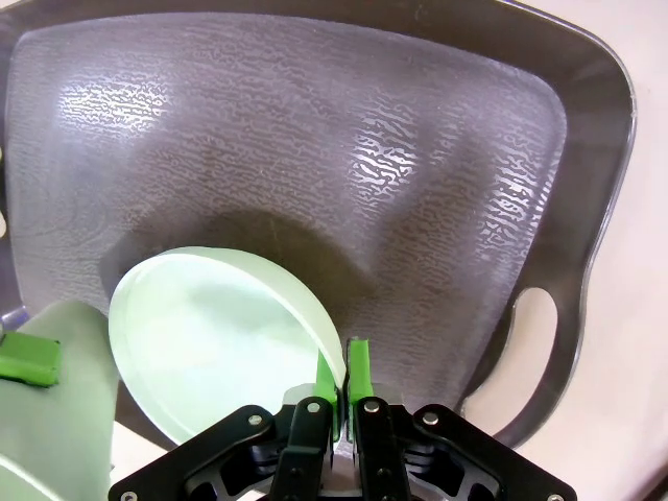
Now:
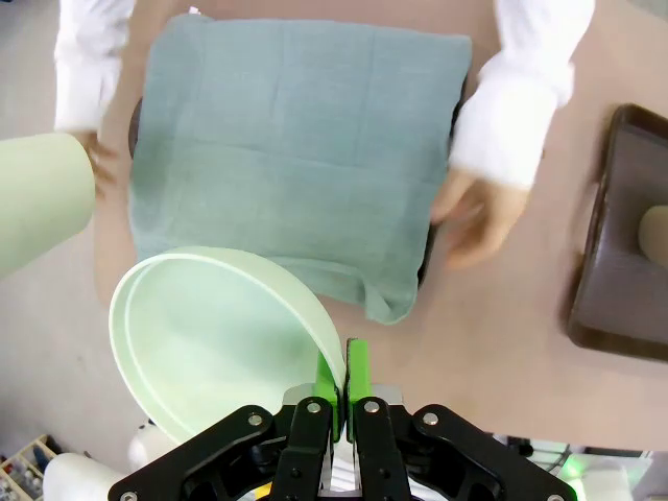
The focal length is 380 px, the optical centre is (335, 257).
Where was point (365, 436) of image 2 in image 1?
on the gripper
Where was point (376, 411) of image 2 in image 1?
on the gripper
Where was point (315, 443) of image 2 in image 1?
on the gripper
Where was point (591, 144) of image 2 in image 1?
out of view
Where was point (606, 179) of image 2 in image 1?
out of view
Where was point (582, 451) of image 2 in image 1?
out of view
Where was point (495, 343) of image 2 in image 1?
out of view
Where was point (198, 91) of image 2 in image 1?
[33, 125]
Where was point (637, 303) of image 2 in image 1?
out of view
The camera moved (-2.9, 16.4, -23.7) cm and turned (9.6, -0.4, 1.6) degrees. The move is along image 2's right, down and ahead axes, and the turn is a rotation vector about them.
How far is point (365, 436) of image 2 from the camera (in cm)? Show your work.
In image 1: it moves with the camera, so can't triangulate
Depth by eye ≈ 9.2 cm
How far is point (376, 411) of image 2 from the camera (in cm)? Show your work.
In image 1: it moves with the camera, so can't triangulate
Depth by eye ≈ 10.2 cm
